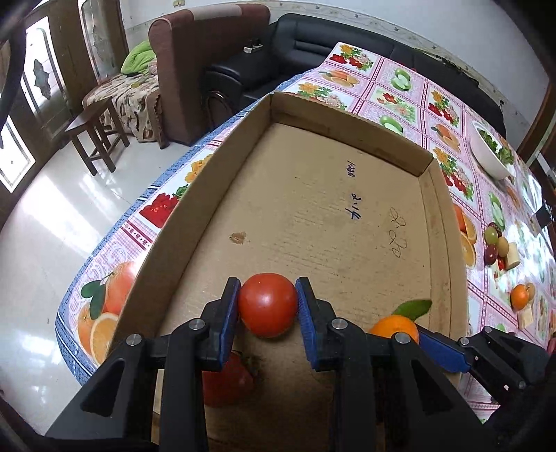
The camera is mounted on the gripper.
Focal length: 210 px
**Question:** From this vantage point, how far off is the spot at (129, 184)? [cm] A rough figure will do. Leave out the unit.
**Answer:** 121

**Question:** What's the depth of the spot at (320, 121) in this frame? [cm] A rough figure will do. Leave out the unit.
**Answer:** 21

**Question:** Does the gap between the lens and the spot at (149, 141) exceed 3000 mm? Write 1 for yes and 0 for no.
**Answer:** 0

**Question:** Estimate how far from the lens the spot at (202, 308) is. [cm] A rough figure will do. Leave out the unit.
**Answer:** 12

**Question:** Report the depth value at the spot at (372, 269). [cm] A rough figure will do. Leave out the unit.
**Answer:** 14

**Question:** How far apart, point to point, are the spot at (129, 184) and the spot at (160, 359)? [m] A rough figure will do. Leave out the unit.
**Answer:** 1.49

